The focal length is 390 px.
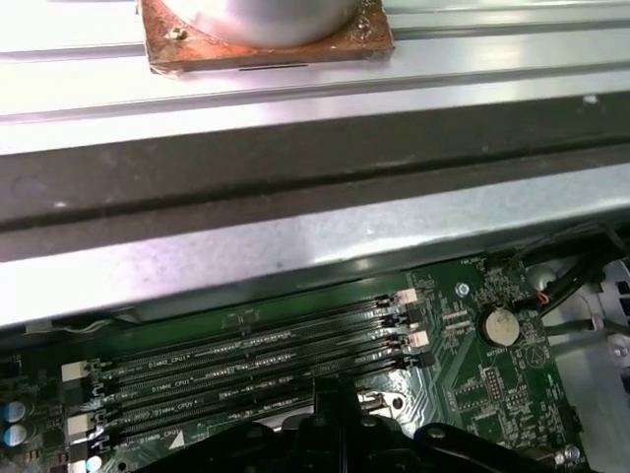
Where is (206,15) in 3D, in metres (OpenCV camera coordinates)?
(-0.062, -0.130, 0.224)

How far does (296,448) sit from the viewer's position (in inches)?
3.73

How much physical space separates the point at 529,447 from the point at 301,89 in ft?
0.785

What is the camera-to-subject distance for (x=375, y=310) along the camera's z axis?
0.197m

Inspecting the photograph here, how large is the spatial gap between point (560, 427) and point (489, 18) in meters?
0.282

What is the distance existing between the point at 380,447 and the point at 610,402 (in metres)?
0.213

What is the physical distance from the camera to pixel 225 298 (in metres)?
0.176

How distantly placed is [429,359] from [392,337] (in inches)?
0.81

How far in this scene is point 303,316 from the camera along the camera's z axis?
0.627 feet

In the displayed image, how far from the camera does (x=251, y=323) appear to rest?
0.186 metres

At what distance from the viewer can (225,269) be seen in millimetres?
45

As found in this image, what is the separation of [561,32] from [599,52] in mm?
34

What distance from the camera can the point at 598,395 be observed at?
229mm

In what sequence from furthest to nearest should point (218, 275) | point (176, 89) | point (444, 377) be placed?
point (176, 89) → point (444, 377) → point (218, 275)

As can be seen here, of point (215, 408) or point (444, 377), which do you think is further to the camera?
point (444, 377)

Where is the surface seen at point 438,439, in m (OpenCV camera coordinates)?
(0.033, 0.052, 0.101)

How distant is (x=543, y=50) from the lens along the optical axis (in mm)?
295

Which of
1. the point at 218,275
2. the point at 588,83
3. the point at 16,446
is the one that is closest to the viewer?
the point at 218,275

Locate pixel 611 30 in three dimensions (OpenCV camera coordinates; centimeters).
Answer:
(24.3, -17.1, 31.4)

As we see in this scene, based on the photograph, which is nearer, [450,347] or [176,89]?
[450,347]

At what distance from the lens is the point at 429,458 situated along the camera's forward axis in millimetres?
98

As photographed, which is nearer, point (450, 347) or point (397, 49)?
point (450, 347)

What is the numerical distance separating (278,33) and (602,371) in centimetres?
28.3
